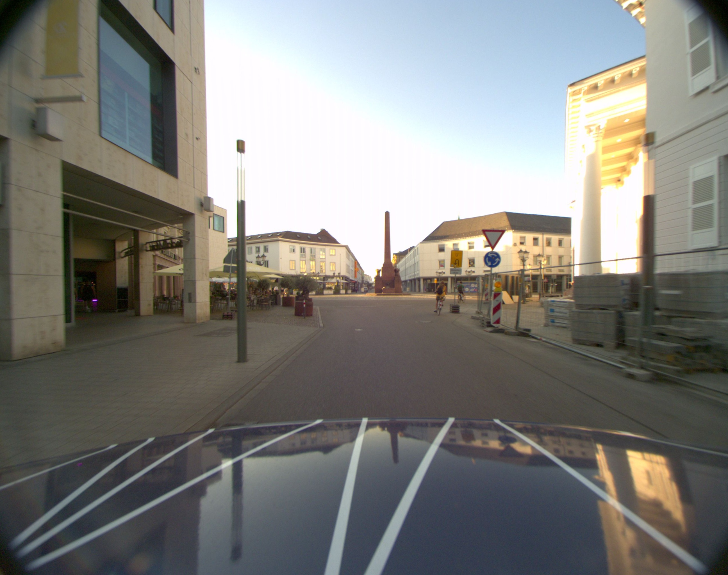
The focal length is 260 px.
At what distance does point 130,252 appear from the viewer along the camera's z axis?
13649 millimetres

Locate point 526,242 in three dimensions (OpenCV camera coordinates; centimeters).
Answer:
(3043, -905, 4831)

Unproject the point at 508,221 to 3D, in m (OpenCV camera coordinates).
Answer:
(28.52, -13.70, 50.89)

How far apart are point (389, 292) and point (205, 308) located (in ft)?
83.1

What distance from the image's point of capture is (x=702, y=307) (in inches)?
175

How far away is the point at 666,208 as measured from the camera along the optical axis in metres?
9.09

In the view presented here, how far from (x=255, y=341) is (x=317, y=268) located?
50538 millimetres

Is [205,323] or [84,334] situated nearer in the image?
[84,334]

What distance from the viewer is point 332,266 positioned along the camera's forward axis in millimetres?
66921

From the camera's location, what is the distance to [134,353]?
6129 millimetres

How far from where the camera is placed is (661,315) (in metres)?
5.02

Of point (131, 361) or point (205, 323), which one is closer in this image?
point (131, 361)

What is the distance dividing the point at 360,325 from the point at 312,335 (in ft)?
8.76

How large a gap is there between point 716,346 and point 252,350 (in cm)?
909

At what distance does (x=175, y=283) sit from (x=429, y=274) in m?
46.9

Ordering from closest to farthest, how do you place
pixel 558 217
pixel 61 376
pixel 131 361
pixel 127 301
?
pixel 61 376
pixel 131 361
pixel 127 301
pixel 558 217

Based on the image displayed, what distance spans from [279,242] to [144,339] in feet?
153

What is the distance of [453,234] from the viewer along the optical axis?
189 ft

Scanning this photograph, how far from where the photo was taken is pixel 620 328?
5.86m

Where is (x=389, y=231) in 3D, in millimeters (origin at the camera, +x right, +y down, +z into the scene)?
(3268, -8097, 35113)

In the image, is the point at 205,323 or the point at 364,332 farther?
the point at 205,323

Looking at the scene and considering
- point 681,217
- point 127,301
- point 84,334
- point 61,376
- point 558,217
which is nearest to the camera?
point 61,376

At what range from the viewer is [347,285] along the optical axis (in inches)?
2542
